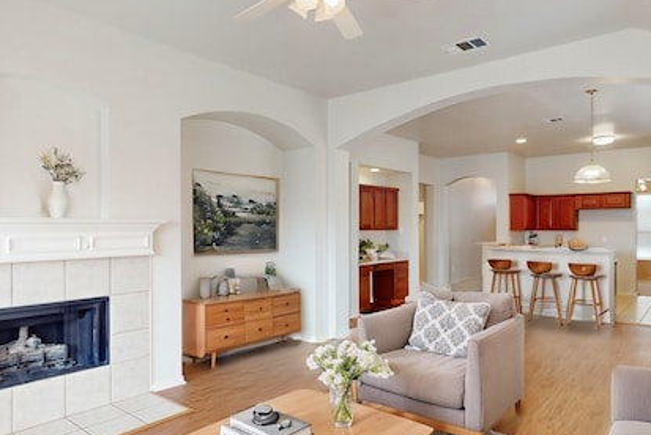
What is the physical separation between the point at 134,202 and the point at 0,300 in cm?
124

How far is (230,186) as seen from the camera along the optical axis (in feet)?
18.0

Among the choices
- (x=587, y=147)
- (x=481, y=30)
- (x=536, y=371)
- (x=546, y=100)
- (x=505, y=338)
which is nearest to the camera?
(x=505, y=338)

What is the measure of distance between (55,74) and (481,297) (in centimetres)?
359

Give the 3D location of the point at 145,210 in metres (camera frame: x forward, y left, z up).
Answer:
(4.06, 1.53, 0.06)

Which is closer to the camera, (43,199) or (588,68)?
(43,199)

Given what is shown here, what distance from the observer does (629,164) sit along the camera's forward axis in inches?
395

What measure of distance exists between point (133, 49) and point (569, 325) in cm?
649

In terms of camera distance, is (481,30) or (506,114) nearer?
(481,30)

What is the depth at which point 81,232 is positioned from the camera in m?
3.54

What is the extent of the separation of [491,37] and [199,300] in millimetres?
3534

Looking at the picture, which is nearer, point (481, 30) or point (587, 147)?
point (481, 30)

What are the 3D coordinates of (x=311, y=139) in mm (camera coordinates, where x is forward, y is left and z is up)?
(5786, 188, 907)

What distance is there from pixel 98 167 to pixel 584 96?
5522 millimetres

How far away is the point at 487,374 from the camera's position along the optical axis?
3.00 m

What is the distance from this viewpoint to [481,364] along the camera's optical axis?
9.69 ft

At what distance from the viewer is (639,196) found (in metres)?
11.5

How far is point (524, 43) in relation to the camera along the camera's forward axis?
14.2ft

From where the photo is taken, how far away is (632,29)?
13.6ft

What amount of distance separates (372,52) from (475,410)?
305 cm

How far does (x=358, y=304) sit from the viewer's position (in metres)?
7.16

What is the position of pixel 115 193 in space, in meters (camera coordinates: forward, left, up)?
(3.83, 1.70, 0.20)

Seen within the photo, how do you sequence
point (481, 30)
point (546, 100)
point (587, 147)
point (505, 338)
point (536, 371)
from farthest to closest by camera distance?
point (587, 147), point (546, 100), point (536, 371), point (481, 30), point (505, 338)
